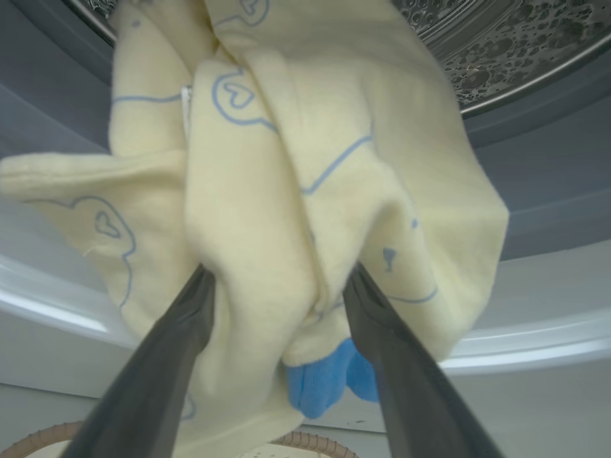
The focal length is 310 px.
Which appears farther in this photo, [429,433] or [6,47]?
[6,47]

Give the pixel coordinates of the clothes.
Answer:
(268, 191)

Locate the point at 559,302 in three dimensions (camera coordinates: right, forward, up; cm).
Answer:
(12.5, 16.0, -3.6)

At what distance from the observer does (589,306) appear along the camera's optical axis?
158mm

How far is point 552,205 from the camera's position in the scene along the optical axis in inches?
4.36

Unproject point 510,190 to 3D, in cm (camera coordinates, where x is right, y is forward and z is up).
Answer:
(7.6, 12.0, 1.4)

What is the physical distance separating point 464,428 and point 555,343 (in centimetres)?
15.2

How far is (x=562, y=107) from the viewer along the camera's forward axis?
12.8cm

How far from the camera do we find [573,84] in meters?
0.130

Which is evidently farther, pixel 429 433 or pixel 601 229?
pixel 601 229

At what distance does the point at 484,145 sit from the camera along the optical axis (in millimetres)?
141

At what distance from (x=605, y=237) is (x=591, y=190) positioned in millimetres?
35

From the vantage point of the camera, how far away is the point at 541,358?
16.9 centimetres

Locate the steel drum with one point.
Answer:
[510,38]

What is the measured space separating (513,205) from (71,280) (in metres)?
0.196

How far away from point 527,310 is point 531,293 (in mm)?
14

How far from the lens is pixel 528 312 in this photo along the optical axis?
0.166m

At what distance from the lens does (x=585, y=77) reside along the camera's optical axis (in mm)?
128
